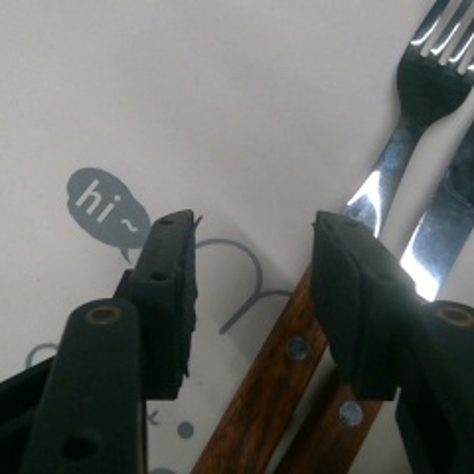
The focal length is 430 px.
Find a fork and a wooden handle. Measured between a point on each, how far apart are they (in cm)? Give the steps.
Fork: pixel (435, 83), depth ≈ 13.6 cm
Wooden handle: pixel (253, 421), depth ≈ 10.9 cm
Difference across the image ≈ 11.3 cm
Depth difference = 13.6 - 10.9 = 2.7 cm
Total distance = √(difference across the image² + depth difference²) = √(11.3² + 2.7²) = 11.6 cm
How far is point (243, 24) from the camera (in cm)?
14.5
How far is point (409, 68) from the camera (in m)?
0.14
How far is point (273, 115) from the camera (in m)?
0.14
